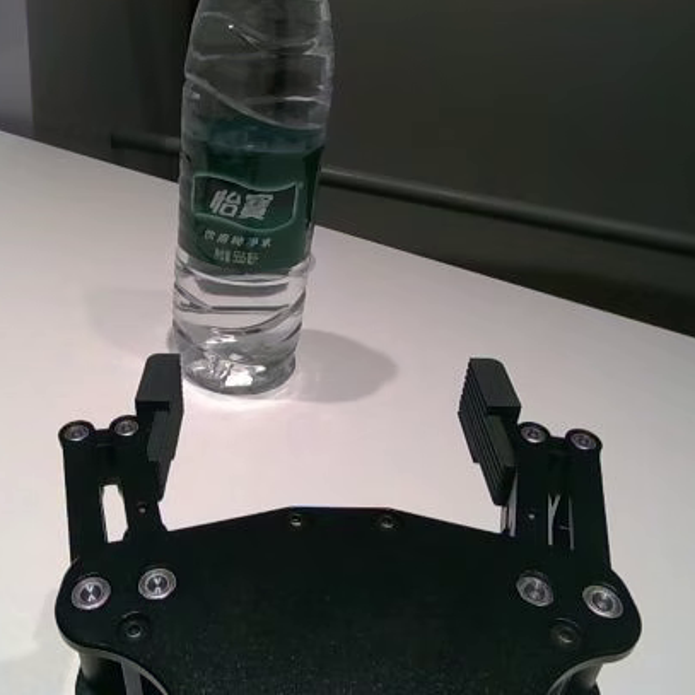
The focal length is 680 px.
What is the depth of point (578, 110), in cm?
80.8
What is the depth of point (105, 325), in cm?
36.5
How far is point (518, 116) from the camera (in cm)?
83.5
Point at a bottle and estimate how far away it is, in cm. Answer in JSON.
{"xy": [262, 53], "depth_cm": 24.2}
